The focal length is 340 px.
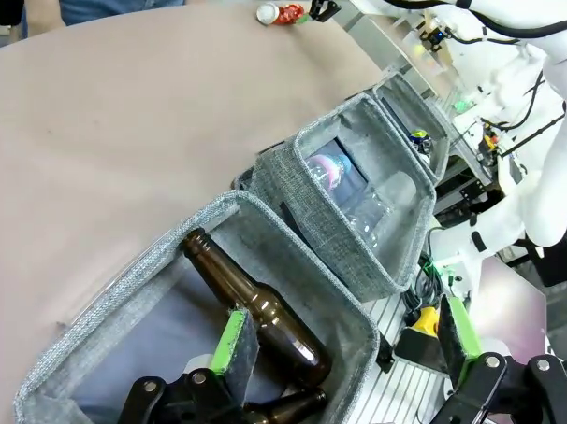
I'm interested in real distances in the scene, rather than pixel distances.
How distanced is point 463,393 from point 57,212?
0.34 metres

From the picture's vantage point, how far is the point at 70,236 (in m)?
0.28

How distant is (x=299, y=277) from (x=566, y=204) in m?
0.61

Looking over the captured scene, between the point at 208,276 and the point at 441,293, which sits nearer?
the point at 208,276

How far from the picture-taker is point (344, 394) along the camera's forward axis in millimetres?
293

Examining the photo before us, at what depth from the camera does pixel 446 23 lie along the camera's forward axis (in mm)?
1450

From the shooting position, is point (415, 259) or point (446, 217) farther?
point (446, 217)

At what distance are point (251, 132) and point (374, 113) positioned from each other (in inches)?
8.66

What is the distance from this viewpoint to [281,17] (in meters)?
0.65

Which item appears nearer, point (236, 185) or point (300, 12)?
point (236, 185)

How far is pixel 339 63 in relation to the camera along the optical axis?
2.515 ft

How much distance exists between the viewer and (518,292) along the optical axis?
91.6 cm

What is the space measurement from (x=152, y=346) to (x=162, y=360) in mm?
15

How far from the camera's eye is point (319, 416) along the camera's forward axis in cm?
29.4

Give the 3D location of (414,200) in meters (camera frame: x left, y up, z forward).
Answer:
(-0.232, 0.022, 0.569)

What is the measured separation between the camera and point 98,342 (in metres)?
0.24

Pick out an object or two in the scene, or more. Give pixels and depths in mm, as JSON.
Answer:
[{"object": "bottle bin", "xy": [138, 272], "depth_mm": 232}]

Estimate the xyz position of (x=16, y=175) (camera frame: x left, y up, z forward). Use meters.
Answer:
(0.267, 0.039, 0.264)
